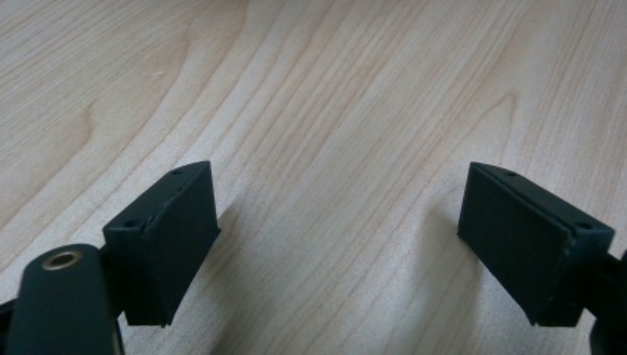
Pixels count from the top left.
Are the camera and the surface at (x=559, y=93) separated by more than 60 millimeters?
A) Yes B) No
A
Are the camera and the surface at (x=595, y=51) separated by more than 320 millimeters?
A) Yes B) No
B
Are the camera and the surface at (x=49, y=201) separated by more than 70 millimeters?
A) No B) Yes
B
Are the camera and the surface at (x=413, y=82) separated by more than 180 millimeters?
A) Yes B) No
B
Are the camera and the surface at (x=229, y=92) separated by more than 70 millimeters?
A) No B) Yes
B
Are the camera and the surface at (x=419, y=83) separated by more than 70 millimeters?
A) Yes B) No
A
